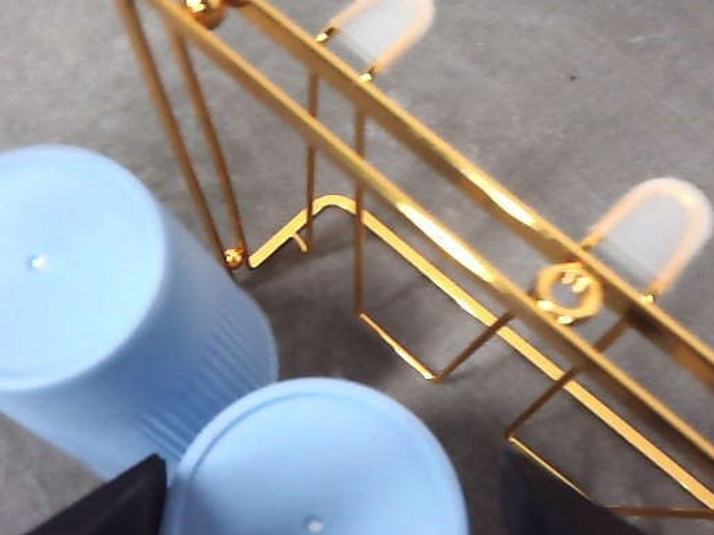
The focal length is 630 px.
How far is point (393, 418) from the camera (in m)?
0.123
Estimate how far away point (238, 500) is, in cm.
11.9
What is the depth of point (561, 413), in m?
0.267
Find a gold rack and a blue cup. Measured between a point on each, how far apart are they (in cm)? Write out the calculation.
Gold rack: at (192, 17), depth ≈ 13.3 cm
Blue cup: at (313, 534), depth ≈ 11.7 cm
Gap in the image plane ≈ 10.7 cm
Depth gap = 13.3 − 11.7 = 1.6 cm
Distance = √(gap in the image plane² + depth gap²) = √(10.7² + 1.6²) = 10.8 cm
